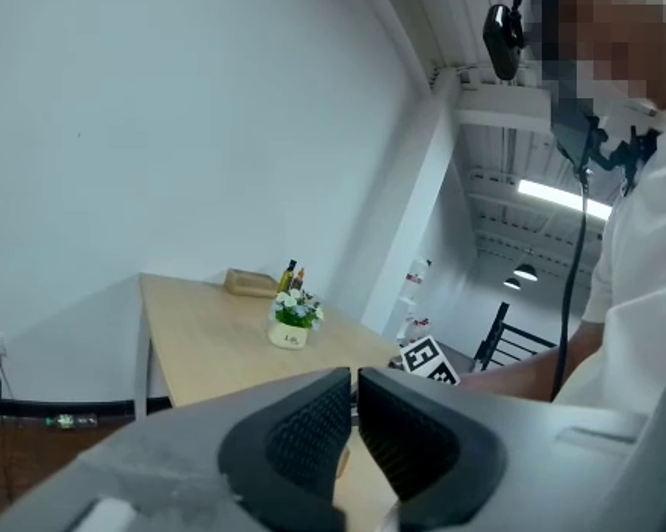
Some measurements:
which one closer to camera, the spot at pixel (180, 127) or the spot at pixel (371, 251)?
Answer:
spot at pixel (180, 127)
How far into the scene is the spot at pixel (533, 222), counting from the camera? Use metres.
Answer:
3.06
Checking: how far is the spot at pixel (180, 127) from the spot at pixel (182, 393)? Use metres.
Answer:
0.81
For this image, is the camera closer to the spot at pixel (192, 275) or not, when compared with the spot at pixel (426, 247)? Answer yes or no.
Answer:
Yes
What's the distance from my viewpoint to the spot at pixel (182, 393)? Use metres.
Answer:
0.37
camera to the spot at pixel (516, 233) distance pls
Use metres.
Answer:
3.48
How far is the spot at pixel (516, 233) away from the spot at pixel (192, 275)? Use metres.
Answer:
4.80
